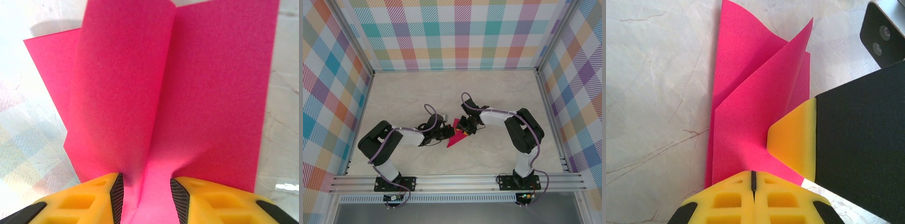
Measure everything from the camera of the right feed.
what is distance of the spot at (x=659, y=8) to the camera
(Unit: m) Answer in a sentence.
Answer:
Measured from the camera, the spot at (x=659, y=8) is 0.077 meters away.
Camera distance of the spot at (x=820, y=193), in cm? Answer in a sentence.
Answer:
The depth of the spot at (x=820, y=193) is 16.9 centimeters.
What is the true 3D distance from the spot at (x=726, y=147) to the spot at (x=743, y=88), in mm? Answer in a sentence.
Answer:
The direct distance between the spot at (x=726, y=147) and the spot at (x=743, y=88) works out to 33 millimeters.
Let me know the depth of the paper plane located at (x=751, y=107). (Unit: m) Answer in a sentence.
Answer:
Seen from the camera, the paper plane located at (x=751, y=107) lies at a depth of 0.104 meters.
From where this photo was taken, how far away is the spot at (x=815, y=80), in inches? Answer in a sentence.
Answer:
The spot at (x=815, y=80) appears at a camera distance of 6.5 inches.
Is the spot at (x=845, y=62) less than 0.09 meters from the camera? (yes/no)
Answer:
no
